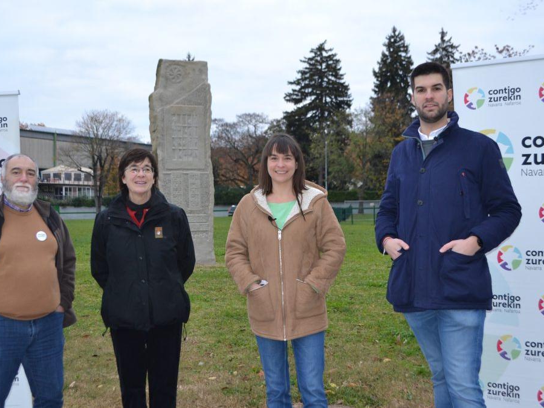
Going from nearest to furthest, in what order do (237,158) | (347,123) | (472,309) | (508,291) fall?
1. (472,309)
2. (508,291)
3. (347,123)
4. (237,158)

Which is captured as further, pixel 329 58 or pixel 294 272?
pixel 329 58

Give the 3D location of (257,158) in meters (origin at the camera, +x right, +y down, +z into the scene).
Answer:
(-1.55, -4.76, 57.23)

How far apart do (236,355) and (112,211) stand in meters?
2.94

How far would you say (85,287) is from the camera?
9.79 metres

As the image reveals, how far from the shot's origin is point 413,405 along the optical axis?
4531 millimetres

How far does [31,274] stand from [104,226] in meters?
0.55

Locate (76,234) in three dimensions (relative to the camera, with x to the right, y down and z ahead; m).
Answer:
(-7.91, 1.22, 22.04)

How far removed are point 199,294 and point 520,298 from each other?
5757 mm

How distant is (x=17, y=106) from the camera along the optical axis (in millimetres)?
4346

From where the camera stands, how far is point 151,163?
3.59 metres

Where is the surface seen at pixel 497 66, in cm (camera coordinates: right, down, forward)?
(170, -104, 425)

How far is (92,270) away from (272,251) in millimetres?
1209

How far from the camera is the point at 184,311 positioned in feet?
11.6

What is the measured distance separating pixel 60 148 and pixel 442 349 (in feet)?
175

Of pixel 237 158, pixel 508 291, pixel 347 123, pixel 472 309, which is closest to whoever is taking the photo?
pixel 472 309

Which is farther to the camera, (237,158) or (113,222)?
(237,158)

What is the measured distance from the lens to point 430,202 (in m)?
3.11

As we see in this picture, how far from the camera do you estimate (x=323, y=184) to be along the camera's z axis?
2010 inches

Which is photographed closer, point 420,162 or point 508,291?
point 420,162

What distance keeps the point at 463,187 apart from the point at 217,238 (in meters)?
16.5

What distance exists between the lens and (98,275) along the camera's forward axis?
3.60 meters

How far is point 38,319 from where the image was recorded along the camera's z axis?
3.26m
